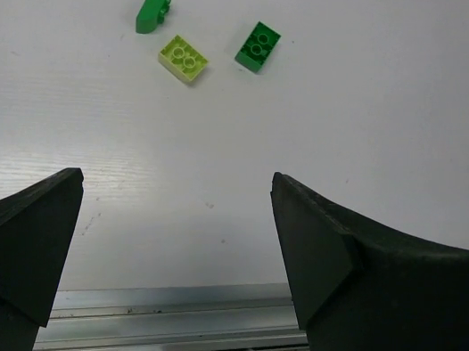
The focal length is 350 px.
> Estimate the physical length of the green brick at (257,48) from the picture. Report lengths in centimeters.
5.3
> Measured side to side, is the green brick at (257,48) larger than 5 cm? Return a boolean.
False
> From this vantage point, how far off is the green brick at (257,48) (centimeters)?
39.9
